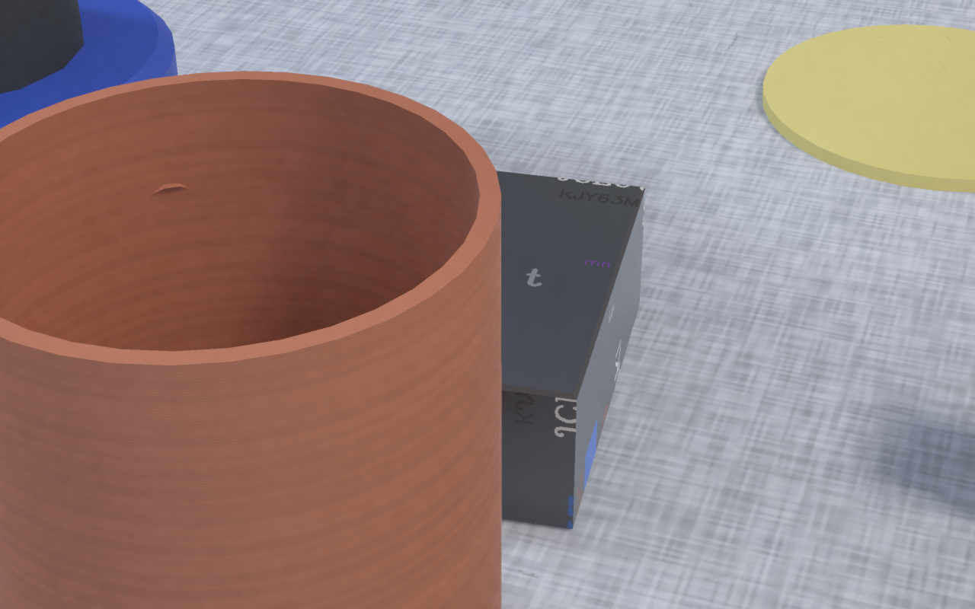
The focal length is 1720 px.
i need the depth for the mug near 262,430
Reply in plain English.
Somewhere near 0.216 m.
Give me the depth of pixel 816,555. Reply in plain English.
Somewhere near 0.346 m.
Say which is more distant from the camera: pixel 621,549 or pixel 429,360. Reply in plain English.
My answer is pixel 621,549.
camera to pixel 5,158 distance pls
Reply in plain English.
It's roughly 0.259 m from the lens.
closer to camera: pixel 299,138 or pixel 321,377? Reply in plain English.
Closer: pixel 321,377
